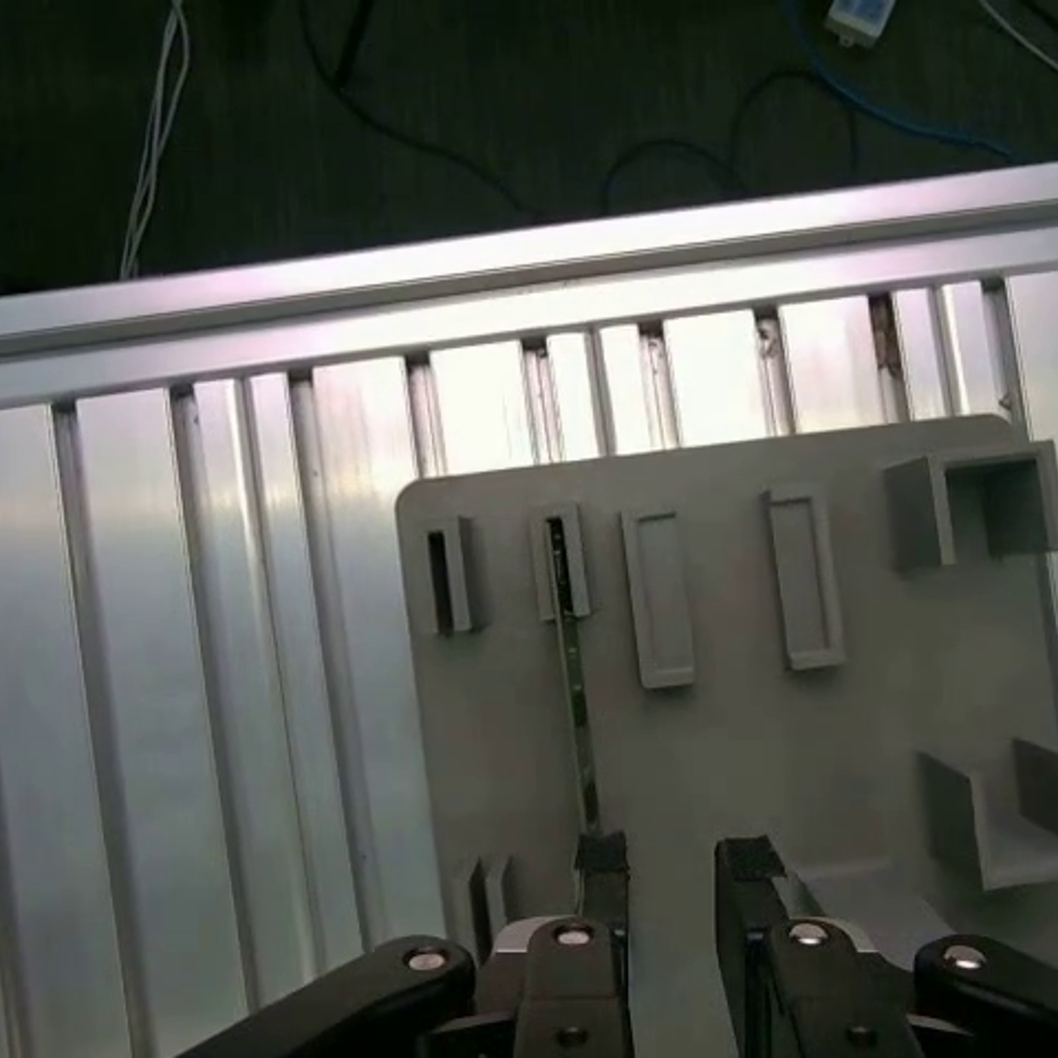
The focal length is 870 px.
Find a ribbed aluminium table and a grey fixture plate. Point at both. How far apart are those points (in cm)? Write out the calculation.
Ribbed aluminium table: at (137, 706), depth ≈ 28.9 cm
Grey fixture plate: at (845, 752), depth ≈ 28.5 cm
Difference across the image ≈ 23.5 cm
Depth difference = 28.9 - 28.5 = 0.4 cm
Distance = sqrt(difference across the image^2 + depth difference^2) = sqrt(23.5^2 + 0.4^2) = 23.5 cm
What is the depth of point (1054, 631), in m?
0.295
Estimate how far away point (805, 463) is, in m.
0.288
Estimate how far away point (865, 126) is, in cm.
115.3
